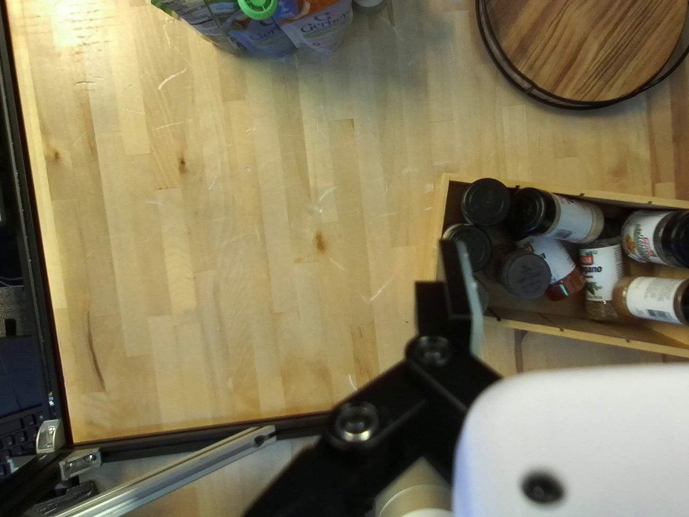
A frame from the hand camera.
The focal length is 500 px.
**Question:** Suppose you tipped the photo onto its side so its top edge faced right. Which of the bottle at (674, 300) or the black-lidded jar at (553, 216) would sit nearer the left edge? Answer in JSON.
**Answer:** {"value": "the bottle"}

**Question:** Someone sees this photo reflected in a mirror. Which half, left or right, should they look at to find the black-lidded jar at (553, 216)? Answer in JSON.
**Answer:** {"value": "left"}

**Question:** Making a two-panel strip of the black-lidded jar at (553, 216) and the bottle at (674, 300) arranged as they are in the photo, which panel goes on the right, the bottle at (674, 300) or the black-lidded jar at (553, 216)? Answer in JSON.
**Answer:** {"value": "the bottle"}

